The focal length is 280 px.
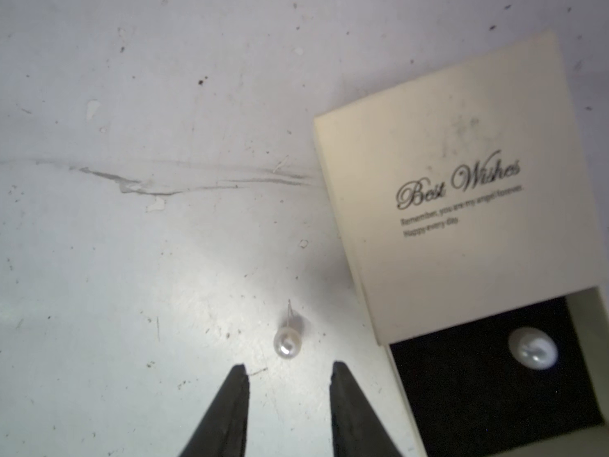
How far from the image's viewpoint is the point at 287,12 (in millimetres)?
125

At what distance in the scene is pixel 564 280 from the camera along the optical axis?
9.8 centimetres

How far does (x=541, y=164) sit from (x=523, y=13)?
0.245 ft

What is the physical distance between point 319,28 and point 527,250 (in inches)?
4.62

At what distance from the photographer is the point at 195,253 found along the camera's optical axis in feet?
0.45

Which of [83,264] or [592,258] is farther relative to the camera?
[83,264]

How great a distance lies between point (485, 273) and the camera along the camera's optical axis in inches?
3.88

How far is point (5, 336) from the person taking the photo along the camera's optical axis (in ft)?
0.48

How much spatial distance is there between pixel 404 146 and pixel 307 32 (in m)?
0.07

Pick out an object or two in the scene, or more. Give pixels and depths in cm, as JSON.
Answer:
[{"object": "bench", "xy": [67, 258], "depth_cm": 14.0}, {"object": "jewelry box", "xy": [452, 194], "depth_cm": 9.6}]

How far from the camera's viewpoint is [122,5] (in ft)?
0.41

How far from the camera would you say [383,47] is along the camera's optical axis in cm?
12.6

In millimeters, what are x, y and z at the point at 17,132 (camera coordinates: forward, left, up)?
(134, 151, 47)

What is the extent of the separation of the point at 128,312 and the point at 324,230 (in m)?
0.11

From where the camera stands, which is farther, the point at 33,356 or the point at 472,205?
the point at 33,356

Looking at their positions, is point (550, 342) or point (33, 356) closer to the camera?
point (550, 342)

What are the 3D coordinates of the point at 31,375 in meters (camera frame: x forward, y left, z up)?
(0.148, 0.155, -0.077)

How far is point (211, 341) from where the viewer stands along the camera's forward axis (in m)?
0.14
